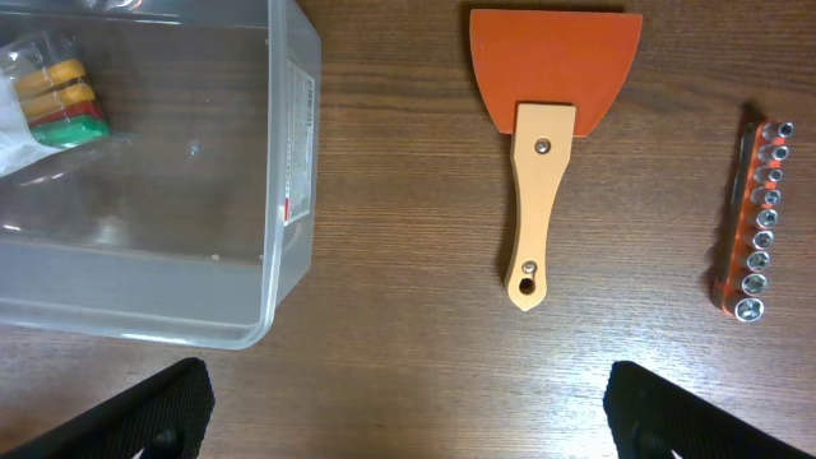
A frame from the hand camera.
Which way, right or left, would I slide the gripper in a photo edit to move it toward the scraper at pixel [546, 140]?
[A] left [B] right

B

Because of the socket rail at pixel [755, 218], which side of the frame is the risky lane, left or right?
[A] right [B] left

A

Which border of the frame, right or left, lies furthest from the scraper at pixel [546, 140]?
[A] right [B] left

B

